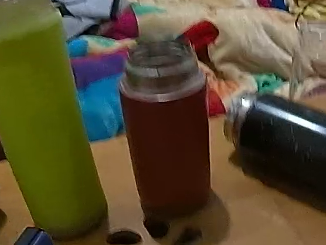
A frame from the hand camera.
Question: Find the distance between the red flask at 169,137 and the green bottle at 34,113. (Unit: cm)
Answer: 8.9cm.

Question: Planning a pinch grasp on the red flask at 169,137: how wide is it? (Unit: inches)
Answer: 2.2in.

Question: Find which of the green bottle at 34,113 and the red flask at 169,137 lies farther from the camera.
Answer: The red flask.

